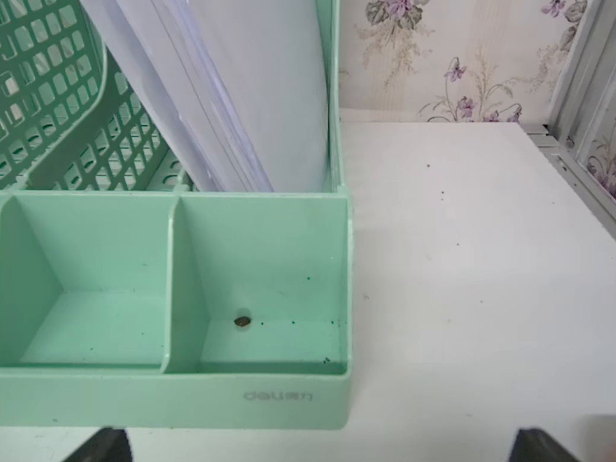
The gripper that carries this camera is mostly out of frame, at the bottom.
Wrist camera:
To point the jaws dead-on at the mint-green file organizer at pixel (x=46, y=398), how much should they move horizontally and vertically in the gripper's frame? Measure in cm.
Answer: left: 12.0 centimeters; down: 5.9 centimeters
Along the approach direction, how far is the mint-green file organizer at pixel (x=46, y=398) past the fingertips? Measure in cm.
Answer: 6.5 centimeters
